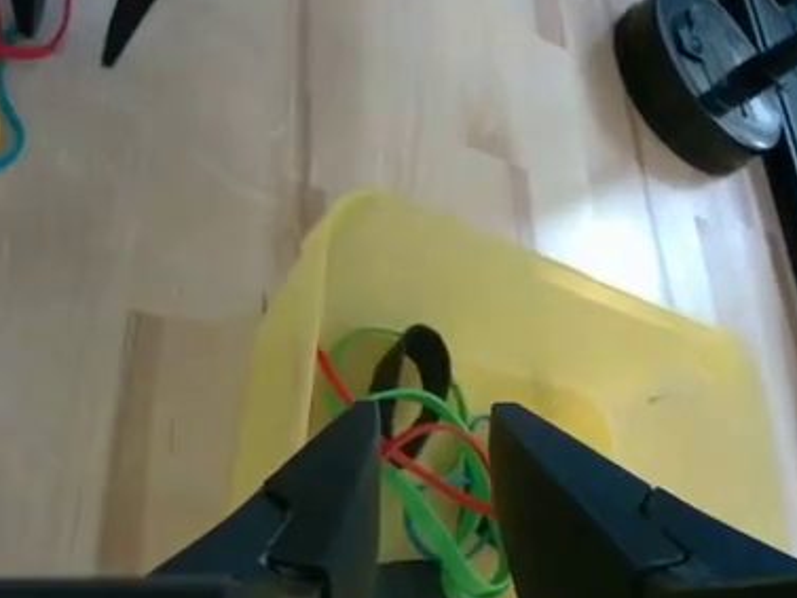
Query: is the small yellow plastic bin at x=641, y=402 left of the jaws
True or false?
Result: False
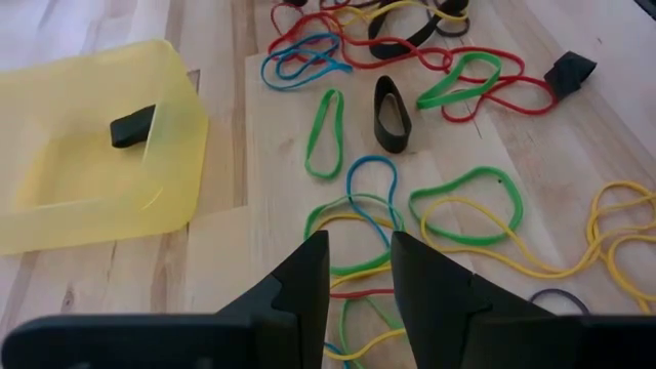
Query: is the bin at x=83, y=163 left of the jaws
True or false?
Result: True
